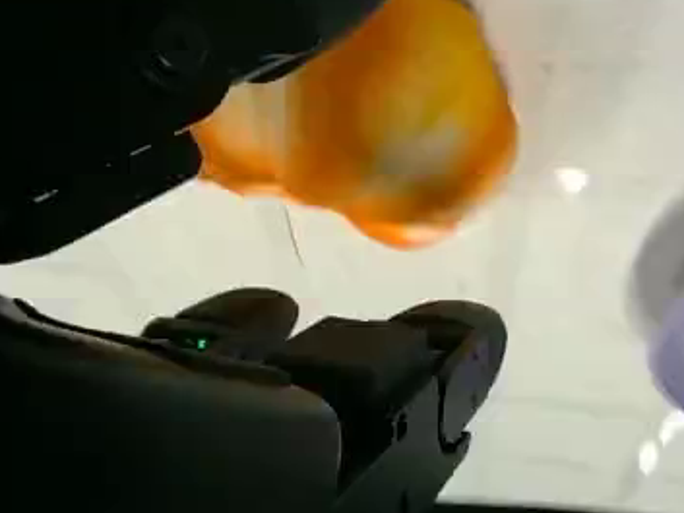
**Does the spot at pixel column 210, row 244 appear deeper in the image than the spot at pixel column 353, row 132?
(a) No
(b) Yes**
b

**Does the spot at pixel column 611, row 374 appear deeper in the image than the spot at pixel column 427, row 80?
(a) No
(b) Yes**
b

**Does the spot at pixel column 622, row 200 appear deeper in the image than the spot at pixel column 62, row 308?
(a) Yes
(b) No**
b

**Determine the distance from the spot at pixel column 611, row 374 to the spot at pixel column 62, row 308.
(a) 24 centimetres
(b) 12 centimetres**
a

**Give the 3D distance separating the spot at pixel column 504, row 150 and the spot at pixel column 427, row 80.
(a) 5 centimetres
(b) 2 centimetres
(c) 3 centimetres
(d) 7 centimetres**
c

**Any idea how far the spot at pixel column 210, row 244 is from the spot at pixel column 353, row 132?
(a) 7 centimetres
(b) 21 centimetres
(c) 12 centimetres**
c

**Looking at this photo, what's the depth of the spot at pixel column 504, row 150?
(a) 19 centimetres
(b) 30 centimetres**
a

